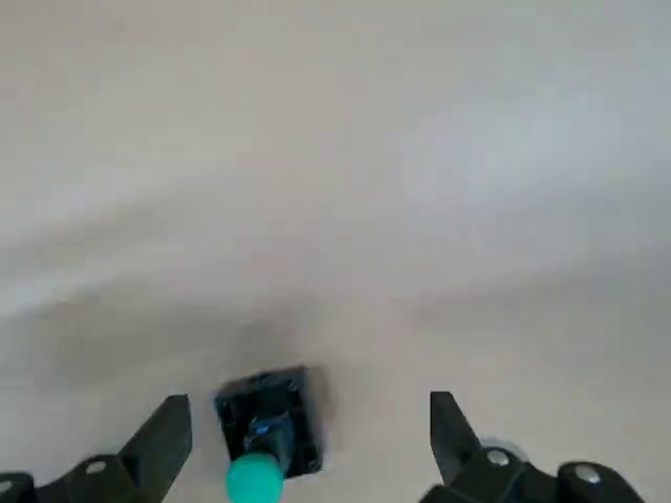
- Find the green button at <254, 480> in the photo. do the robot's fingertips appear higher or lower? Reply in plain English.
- In the photo, the robot's fingertips appear higher than the green button at <254, 480>.
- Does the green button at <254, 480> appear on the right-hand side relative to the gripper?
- No
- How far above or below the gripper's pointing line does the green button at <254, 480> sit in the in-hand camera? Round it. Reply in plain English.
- 11 cm down in the wrist view.
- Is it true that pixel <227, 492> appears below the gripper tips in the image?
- Yes.
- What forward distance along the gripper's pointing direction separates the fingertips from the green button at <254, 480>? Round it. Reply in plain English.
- Estimated 11 cm.
